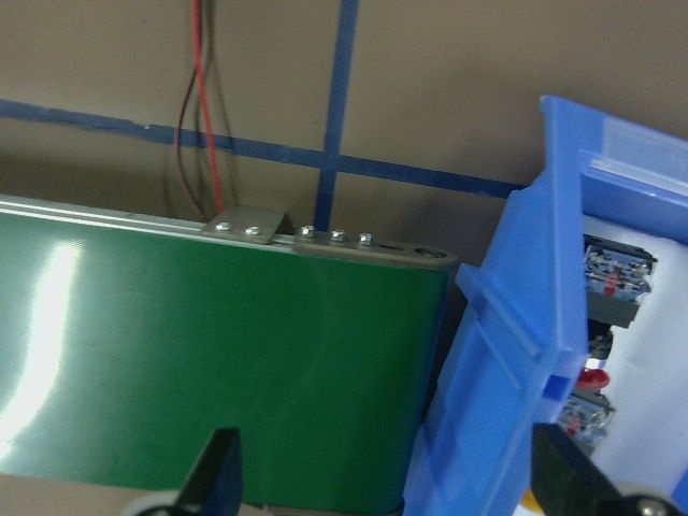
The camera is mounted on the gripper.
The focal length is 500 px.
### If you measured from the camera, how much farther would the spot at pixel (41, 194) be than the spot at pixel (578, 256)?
10.8 cm

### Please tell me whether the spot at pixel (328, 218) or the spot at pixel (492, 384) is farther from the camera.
the spot at pixel (328, 218)

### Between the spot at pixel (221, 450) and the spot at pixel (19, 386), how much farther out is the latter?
12.7 cm

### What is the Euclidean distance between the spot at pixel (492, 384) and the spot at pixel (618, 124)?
13.5 cm

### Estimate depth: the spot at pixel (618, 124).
23.4 cm

